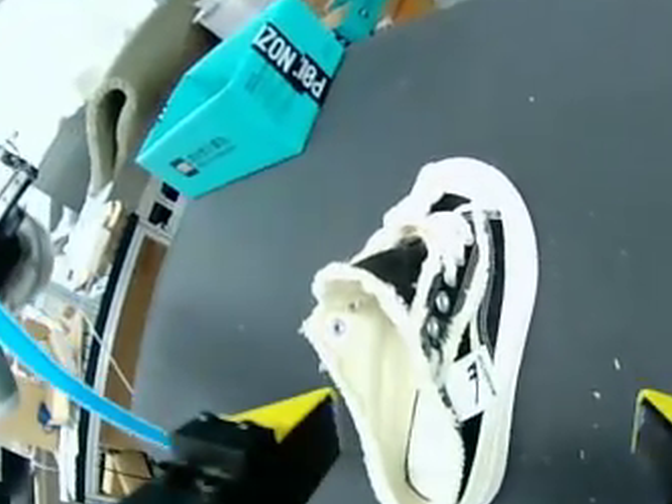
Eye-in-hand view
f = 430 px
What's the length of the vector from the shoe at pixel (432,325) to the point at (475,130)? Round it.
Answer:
23 cm or so.
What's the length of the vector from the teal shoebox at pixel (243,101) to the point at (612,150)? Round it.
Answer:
43 cm or so.
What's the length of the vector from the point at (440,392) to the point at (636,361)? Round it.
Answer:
12 cm or so.
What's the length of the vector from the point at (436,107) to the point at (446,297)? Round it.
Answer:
27 cm or so.
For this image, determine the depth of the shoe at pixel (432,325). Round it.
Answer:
Around 22 cm.
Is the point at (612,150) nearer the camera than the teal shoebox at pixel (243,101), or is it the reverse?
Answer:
Looks like the point at (612,150).
